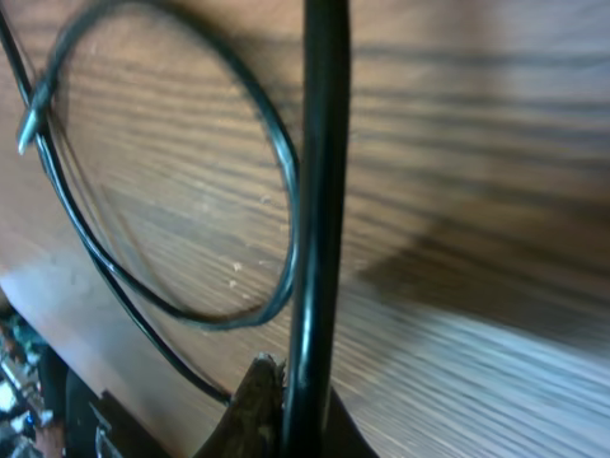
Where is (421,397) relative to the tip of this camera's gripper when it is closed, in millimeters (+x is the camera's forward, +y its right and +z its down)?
(15, 33, 11)

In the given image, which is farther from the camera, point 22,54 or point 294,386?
point 22,54

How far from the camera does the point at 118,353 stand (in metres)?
0.32

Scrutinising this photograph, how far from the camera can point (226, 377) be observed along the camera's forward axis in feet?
0.64

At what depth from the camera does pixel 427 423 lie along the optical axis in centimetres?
11.4

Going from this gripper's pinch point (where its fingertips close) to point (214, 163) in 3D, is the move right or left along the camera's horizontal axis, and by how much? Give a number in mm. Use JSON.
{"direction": "left", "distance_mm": 25}

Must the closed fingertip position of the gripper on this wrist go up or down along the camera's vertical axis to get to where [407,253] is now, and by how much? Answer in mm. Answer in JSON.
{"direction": "up", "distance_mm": 29}

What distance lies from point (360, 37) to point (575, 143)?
0.129 feet

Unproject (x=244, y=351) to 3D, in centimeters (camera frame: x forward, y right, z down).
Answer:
(16.8, -2.5, 5.0)

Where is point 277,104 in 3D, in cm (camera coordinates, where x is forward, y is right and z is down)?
(9.5, -0.6, -2.9)

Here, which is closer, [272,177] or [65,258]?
[272,177]

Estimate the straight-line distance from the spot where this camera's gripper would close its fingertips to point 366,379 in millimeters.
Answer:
36

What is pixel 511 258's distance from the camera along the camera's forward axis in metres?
0.08

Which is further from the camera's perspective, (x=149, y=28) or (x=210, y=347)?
(x=210, y=347)

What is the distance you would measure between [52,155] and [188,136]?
0.12 meters

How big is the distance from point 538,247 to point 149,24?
109 millimetres

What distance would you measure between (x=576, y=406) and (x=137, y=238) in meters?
0.17

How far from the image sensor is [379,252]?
9.6 cm

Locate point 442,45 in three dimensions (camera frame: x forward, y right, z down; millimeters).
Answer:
(67, 22, -30)

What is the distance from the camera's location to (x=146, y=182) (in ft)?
0.50

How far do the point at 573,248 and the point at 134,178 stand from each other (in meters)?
0.14

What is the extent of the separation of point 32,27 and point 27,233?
229 millimetres

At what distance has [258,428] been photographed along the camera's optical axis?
0.205 feet

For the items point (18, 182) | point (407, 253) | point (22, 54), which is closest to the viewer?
point (407, 253)

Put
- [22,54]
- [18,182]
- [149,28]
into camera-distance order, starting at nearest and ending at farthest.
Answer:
1. [149,28]
2. [22,54]
3. [18,182]

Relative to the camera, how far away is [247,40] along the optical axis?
0.09m

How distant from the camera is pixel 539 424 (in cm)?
8.9
